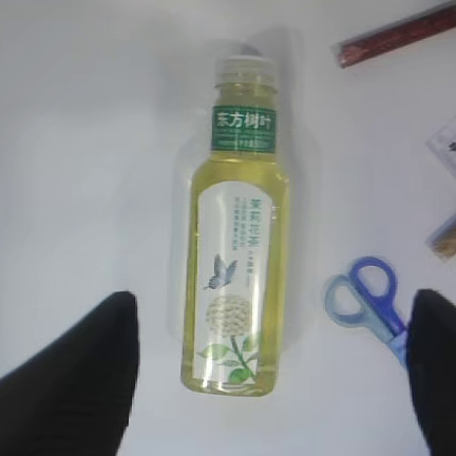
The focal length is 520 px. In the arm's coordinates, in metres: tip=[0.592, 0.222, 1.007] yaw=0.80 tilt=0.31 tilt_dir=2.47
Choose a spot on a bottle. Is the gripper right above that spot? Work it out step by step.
Bottle: pixel (235, 230)
Spot straight below the gripper: (279, 224)
Gap right in the picture ~ -0.025 m
Gap up in the picture ~ -0.002 m
Picture right, in the arm's axes = (cos(yaw), sin(yaw)) = (cos(0.80), sin(0.80)) = (0.697, 0.717)
Picture up, in the arm's axes = (-sin(yaw), cos(yaw)) = (-0.717, 0.697)
Move = gap right * picture right + gap up * picture up = -0.025 * (0.697, 0.717) + (-0.002) * (-0.717, 0.697) = (-0.016, -0.019) m
Goal = tip + move = (0.592, 0.222) + (-0.016, -0.019) = (0.576, 0.203) m
Length of the move = sqrt((-0.016)**2 + (-0.019)**2) = 0.025 m
Lined up (within 0.02 m)? 0.025 >= 0.02, so no
